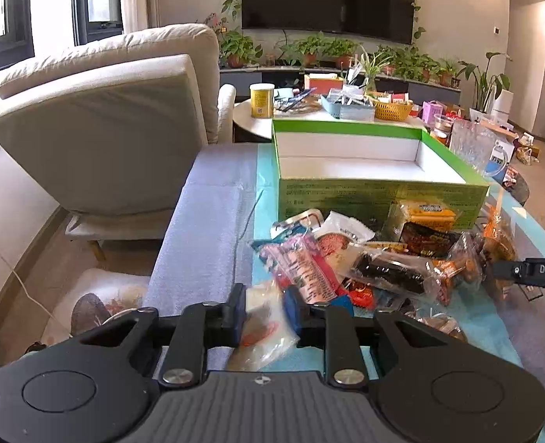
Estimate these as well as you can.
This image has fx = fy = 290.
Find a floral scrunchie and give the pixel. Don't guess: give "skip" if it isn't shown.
skip

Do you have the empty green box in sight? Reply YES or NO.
YES.

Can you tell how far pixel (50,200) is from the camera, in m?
1.102 metres.

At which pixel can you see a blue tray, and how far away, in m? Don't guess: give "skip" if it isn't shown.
skip

